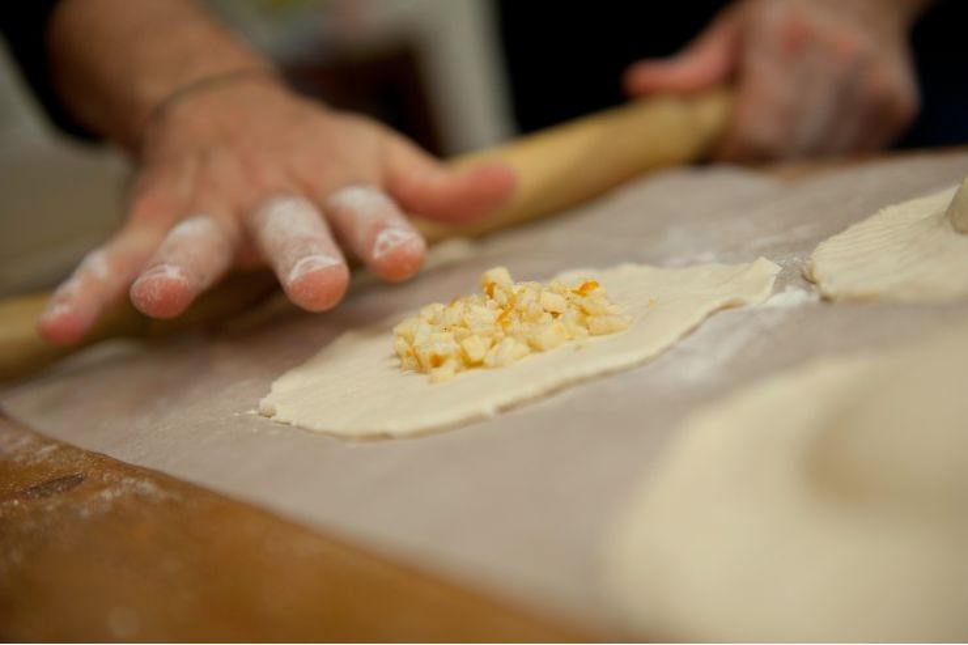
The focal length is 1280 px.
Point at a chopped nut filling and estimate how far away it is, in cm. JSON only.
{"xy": [504, 325], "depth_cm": 40.3}
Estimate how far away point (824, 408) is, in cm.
35.3
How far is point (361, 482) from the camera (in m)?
0.35
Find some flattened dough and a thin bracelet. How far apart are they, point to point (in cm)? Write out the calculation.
Flattened dough: at (424, 407), depth ≈ 37.6 cm
Thin bracelet: at (204, 88), depth ≈ 54.8 cm
Gap in the image plane ≈ 16.1 cm
Depth gap = 54.8 − 37.6 = 17.2 cm
Straight-line distance = √(gap in the image plane² + depth gap²) = √(16.1² + 17.2²) = 23.6 cm
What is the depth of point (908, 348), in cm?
35.5
